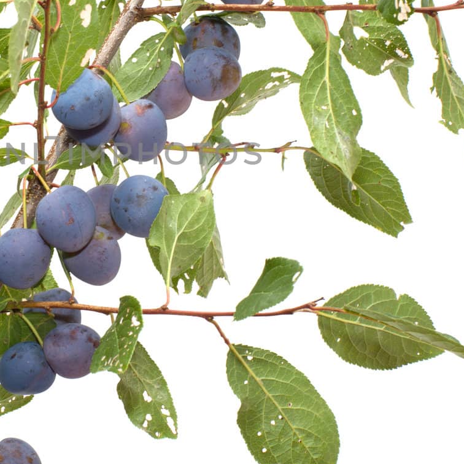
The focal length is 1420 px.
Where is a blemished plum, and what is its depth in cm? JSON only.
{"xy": [66, 218], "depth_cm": 58.1}
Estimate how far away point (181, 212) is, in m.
0.590
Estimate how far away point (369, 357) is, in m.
0.595
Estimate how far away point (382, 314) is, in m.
0.582
